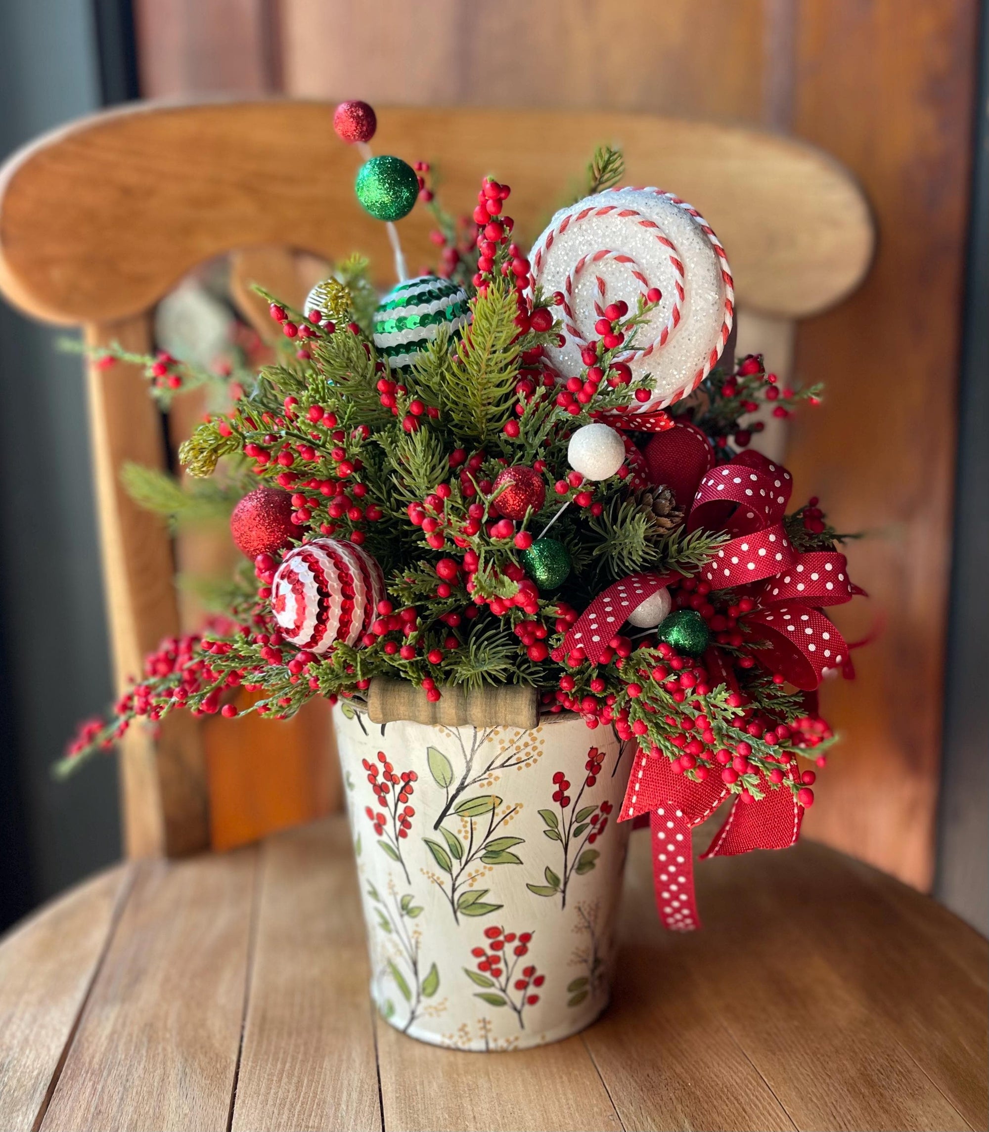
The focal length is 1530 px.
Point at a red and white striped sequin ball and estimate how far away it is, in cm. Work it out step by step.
Pixel: (326, 594)
Edges: (283, 635), (368, 553)
Apparent size = √((368 − 283)² + (635 − 553)²) = 118 px
Physical size ≈ 5.1 cm
Distance = focal length × physical size ÷ apparent size = 1530 × 5.1 ÷ 118 = 66.1 cm
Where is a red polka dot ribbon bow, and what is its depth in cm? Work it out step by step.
Pixel: (770, 622)
Edges: (689, 930), (748, 454)
Apparent size = √((748 − 689)² + (930 − 454)²) = 480 px
Physical size ≈ 22.0 cm
Distance = focal length × physical size ÷ apparent size = 1530 × 22.0 ÷ 480 = 70.1 cm
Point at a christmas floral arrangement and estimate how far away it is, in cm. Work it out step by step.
Pixel: (526, 510)
Edges: (111, 354), (825, 728)
Apparent size = √((825 − 111)² + (728 − 354)²) = 806 px
Physical size ≈ 36.3 cm
Distance = focal length × physical size ÷ apparent size = 1530 × 36.3 ÷ 806 = 68.9 cm
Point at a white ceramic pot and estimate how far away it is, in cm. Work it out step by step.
Pixel: (487, 873)
Edges: (464, 727), (515, 1046)
Apparent size = √((515 − 464)² + (1046 − 727)²) = 323 px
Physical size ≈ 15.4 cm
Distance = focal length × physical size ÷ apparent size = 1530 × 15.4 ÷ 323 = 72.9 cm
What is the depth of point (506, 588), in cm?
65.3
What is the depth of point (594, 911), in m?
0.751
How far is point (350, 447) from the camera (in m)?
0.681
